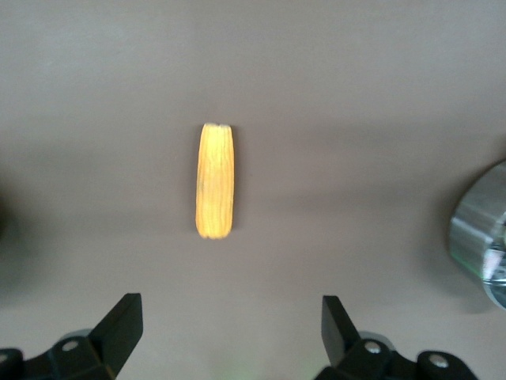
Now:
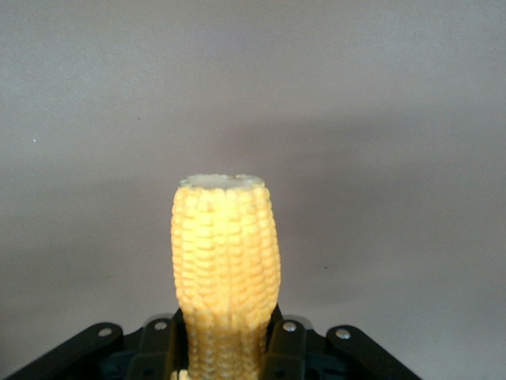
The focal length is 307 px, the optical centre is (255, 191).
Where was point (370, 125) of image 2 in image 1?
[279, 67]
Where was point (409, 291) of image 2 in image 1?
[314, 200]
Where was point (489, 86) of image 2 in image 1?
[369, 43]
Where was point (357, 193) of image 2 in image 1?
[271, 118]
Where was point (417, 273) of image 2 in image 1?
[320, 186]
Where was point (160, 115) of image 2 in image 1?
[131, 51]
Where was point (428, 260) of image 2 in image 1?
[329, 177]
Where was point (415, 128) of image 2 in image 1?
[314, 72]
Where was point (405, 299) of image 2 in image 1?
[311, 207]
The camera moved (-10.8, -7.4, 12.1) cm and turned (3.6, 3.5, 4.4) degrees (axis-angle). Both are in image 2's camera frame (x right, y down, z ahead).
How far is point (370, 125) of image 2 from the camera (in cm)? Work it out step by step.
Match in image 1: (279, 67)
Lens distortion: small
Without the rotation = (279, 67) rotated by (-3.6, -3.5, -4.4) degrees = (251, 88)
Shift in x = 251 - 370 = -119 px
Pixels from centre = 251 - 255 = -4 px
Depth = (focal length · move right - pixels from centre · move ahead) / shift = (307 · (-10.8) - (-4) · 12.1) / (-119) = (-3315.6 - (-48.4)) / (-119) = -3267.2 / (-119) = 27.5 cm
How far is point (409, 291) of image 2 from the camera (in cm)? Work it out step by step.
Match in image 1: (314, 200)
Lens distortion: small
Without the rotation = (314, 200) rotated by (-3.6, -3.5, -4.4) degrees = (296, 215)
Shift in x = 296 - 409 = -113 px
Pixels from centre = 296 - 255 = 41 px
Depth = (focal length · move right - pixels from centre · move ahead) / shift = (307 · (-10.8) - 41 · 12.1) / (-113) = (-3315.6 - 496.1) / (-113) = -3811.7 / (-113) = 33.7 cm
